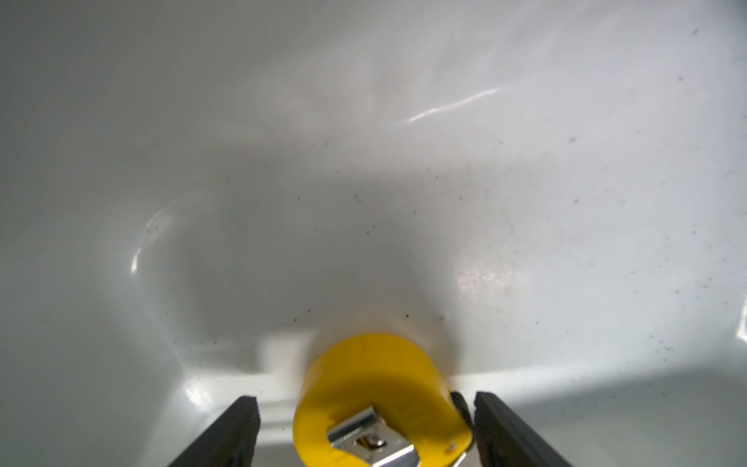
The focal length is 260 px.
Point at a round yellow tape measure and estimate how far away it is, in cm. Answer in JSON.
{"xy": [377, 412], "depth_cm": 8.5}
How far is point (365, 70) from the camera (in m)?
0.07
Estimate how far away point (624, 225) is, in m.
0.08
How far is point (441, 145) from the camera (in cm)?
7.5
